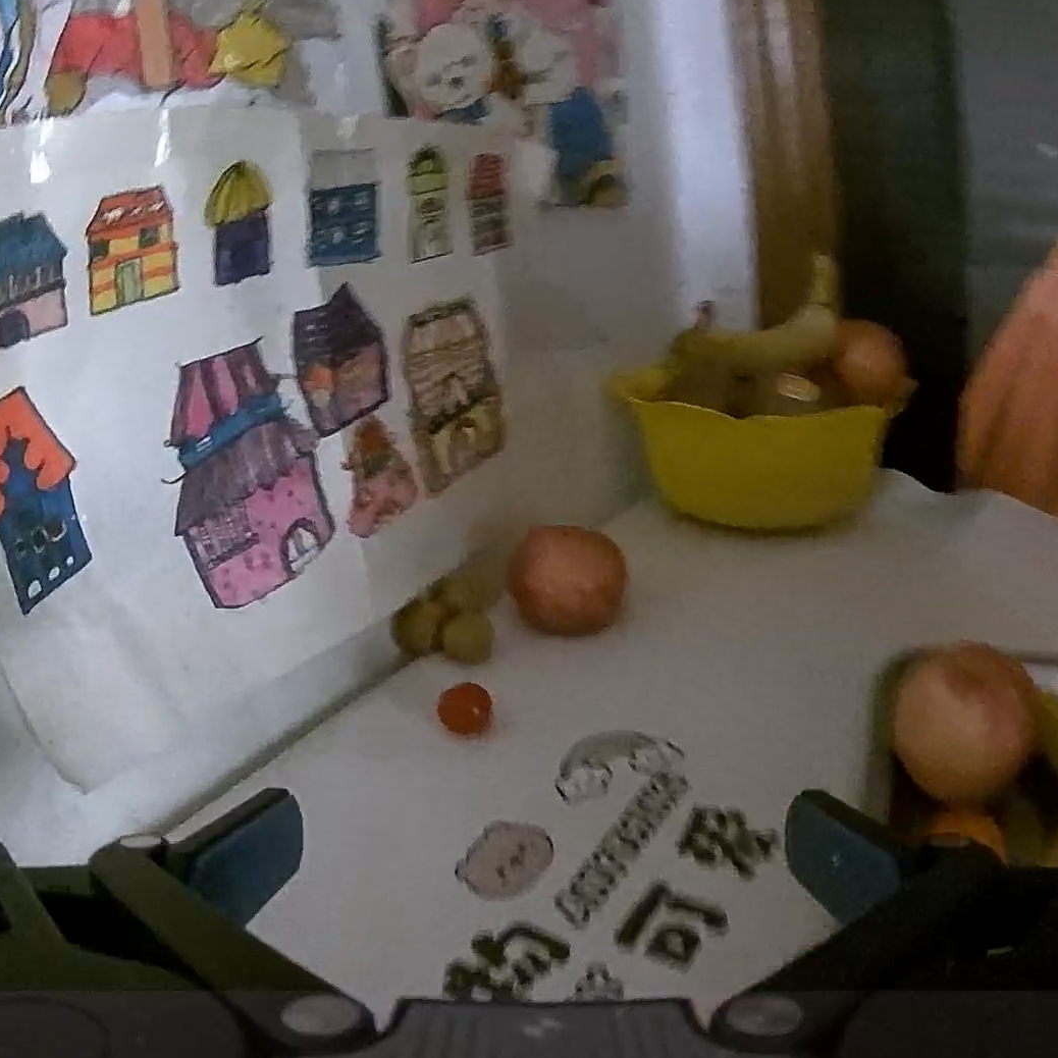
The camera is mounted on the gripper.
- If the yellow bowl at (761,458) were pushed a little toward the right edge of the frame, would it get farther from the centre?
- Yes
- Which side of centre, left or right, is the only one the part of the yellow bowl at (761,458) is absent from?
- Left
